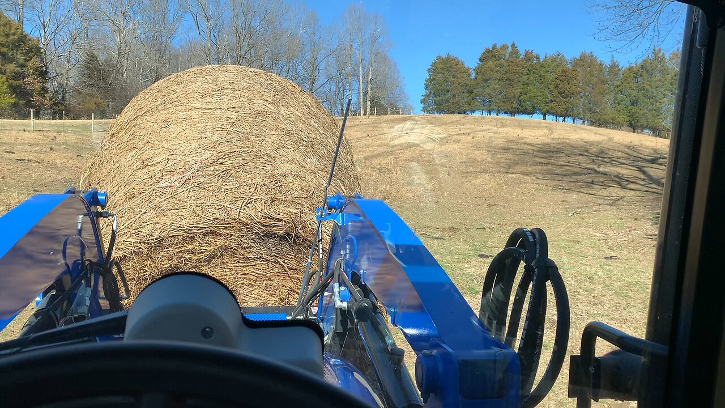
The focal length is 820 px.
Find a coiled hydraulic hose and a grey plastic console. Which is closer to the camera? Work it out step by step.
Coiled hydraulic hose: at (535, 310), depth ≈ 204.3 cm
Grey plastic console: at (218, 323), depth ≈ 138.4 cm
Comparison: 138.4 < 204.3
Answer: grey plastic console
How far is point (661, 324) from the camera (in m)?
1.857
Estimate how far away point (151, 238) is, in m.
3.529
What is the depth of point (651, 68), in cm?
179.8
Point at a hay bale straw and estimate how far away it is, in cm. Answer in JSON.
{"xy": [220, 178], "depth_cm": 449.6}
